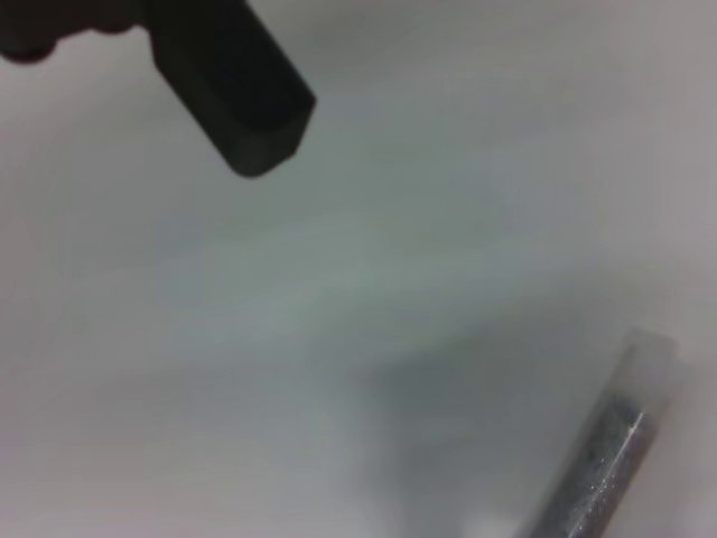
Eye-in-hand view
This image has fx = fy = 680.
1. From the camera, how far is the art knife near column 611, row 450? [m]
about 0.186 m
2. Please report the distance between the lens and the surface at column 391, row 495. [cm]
about 18.8 cm
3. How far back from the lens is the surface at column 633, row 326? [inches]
about 7.6 in
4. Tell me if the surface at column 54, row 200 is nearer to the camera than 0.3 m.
yes
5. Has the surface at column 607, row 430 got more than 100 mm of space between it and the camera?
yes
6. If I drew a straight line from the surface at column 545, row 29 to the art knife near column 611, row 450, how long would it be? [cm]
about 12.4 cm
